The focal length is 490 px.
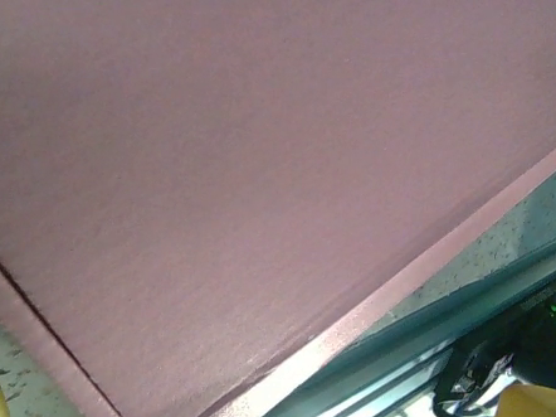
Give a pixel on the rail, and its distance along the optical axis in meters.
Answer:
(405, 362), 0.288 meters

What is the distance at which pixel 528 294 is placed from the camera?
14.86 inches

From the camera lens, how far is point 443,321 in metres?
0.31

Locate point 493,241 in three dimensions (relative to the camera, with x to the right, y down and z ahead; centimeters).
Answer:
(11.7, 1.8, 27.6)

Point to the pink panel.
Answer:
(242,141)

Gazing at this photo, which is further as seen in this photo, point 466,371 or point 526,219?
point 466,371

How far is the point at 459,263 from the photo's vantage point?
0.854 ft

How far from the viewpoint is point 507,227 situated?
0.918 feet

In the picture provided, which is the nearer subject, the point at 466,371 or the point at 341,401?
the point at 341,401

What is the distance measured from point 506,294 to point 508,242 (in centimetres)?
7.9

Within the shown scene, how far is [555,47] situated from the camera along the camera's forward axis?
0.523ft

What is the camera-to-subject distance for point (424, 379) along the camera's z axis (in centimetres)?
32.4

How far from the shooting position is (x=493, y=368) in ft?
1.19

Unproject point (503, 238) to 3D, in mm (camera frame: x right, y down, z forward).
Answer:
(127, 17, 285)

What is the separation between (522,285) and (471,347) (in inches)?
2.90

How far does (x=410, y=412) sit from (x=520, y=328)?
10.6 cm

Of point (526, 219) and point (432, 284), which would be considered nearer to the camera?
point (432, 284)

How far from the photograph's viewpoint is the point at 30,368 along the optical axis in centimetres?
11.5

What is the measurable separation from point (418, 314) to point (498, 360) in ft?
0.41
